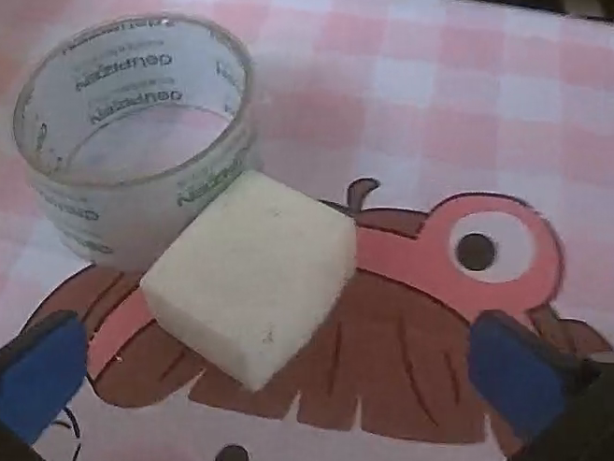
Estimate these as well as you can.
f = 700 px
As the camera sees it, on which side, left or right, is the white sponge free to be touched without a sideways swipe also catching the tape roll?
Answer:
Right
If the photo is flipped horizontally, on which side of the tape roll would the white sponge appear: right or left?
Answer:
Left
